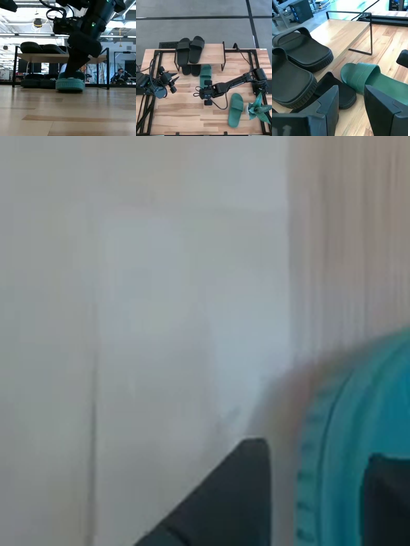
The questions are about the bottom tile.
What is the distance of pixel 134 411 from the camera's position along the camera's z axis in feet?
0.482

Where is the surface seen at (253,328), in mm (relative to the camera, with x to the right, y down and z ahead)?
(11, -3, 154)

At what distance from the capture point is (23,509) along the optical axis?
5.53 inches

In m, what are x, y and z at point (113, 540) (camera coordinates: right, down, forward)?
(-0.019, 0.042, 0.143)

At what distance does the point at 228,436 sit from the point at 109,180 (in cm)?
6.3

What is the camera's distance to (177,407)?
0.487 feet

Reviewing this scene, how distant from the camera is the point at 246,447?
10.2 centimetres

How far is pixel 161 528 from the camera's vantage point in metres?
0.074

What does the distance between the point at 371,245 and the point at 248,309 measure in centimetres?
3.5

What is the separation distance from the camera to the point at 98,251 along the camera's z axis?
15.0 centimetres

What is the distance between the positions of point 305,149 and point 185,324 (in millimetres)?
52

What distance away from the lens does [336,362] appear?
156 millimetres

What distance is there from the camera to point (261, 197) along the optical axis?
0.520 ft

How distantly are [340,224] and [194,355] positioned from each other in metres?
0.048

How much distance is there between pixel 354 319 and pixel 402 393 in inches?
1.23

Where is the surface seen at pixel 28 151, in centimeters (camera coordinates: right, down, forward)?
(-3.9, -4.2, 15.1)

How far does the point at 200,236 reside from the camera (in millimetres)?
155

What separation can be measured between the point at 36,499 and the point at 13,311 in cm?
3.9
